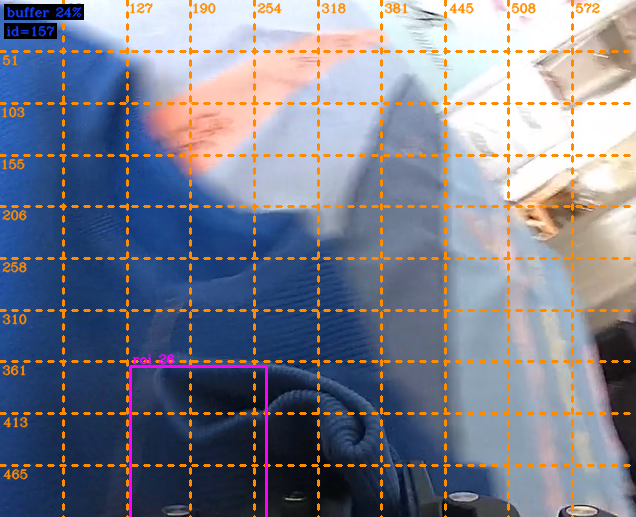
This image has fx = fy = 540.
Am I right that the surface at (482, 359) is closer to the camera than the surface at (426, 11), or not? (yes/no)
Yes
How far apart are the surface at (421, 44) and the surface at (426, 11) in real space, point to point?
About 14.2 centimeters
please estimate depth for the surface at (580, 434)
About 67.4 centimeters
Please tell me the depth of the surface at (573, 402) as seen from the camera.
About 74.1 centimeters
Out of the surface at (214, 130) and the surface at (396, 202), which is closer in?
The surface at (214, 130)
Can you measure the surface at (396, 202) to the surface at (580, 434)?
About 43.2 centimeters
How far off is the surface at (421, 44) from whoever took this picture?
About 207.9 centimeters
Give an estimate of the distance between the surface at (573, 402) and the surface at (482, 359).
About 35.5 centimeters
